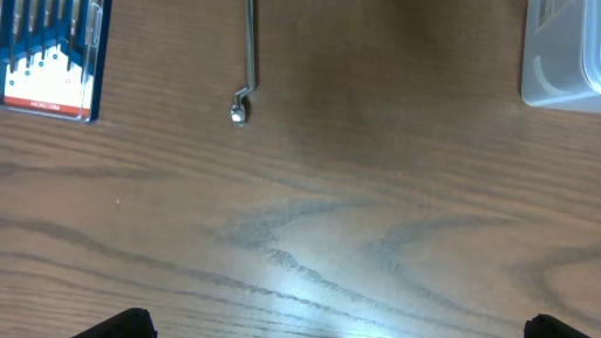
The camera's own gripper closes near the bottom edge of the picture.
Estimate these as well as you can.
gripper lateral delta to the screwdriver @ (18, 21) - left by 22.4 centimetres
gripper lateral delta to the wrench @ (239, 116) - left by 7.0 centimetres
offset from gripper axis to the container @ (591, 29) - right by 11.2 centimetres; up by 6.6 centimetres
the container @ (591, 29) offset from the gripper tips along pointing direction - 11.3 centimetres
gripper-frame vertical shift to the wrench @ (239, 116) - up by 0.8 centimetres
